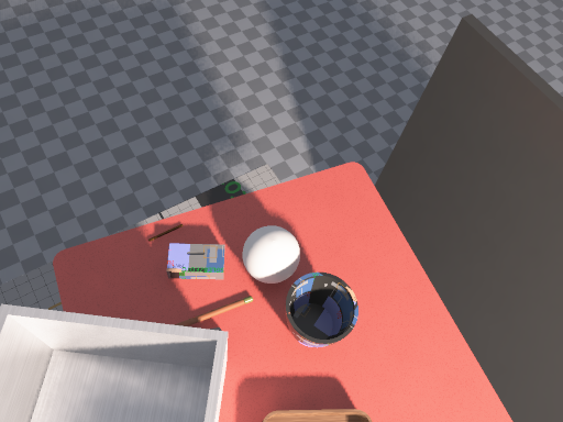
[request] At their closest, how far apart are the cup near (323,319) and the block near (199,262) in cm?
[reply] 8.8 cm.
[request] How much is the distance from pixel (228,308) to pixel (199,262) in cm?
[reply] 6.7 cm.
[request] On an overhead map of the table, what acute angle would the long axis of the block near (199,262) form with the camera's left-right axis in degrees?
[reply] 1 deg.
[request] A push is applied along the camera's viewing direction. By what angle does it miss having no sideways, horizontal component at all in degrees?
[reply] 30 deg.
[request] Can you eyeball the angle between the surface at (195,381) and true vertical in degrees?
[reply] 90 deg.
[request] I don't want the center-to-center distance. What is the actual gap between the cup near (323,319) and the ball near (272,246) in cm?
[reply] 2.0 cm.
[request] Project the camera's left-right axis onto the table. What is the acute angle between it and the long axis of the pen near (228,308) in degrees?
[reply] 24 deg.
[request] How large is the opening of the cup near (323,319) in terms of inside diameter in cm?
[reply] 7.4 cm.
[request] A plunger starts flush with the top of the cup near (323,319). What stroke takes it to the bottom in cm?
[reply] 6.6 cm.
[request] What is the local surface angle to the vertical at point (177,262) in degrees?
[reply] 90 deg.
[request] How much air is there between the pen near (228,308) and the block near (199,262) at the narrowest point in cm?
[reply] 3.4 cm.
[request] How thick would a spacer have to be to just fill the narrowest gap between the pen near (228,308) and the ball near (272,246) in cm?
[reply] 2.2 cm.
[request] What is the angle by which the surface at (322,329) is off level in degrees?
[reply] 0 deg.
